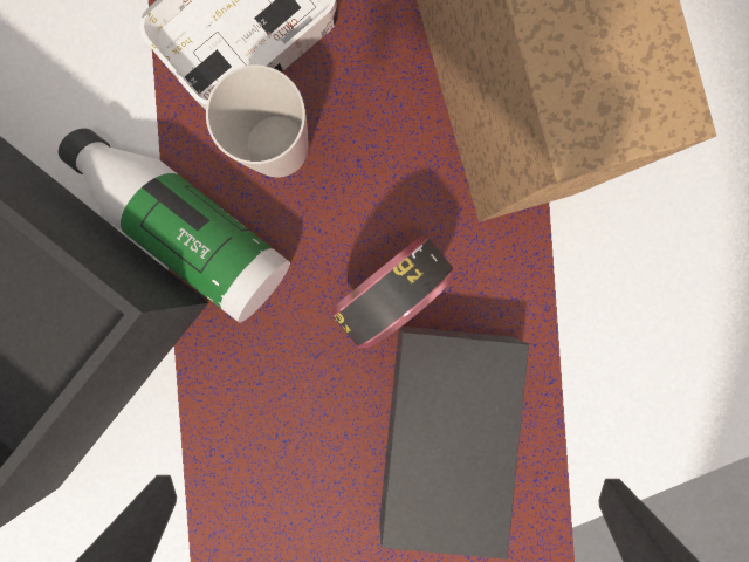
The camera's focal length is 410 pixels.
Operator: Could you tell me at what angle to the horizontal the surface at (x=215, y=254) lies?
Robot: 9 degrees
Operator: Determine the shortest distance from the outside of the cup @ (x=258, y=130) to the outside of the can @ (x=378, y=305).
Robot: 9.5 cm
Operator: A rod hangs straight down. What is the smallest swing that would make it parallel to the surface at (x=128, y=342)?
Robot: 0 degrees
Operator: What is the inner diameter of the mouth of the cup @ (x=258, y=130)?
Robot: 6.0 cm
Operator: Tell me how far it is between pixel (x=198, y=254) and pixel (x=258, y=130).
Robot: 11.7 cm
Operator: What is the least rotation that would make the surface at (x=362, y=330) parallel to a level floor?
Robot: 47 degrees
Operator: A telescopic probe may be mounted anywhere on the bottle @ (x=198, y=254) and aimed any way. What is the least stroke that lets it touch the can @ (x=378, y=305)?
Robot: 4.6 cm
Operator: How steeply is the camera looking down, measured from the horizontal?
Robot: 89 degrees
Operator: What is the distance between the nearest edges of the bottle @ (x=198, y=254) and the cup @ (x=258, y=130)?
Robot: 3.5 cm
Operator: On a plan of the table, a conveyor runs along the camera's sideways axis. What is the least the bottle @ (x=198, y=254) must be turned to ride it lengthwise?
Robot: 38 degrees
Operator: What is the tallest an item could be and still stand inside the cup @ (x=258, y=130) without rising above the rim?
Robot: 6.1 cm
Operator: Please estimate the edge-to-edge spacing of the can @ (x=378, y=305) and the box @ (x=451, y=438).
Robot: 0.9 cm
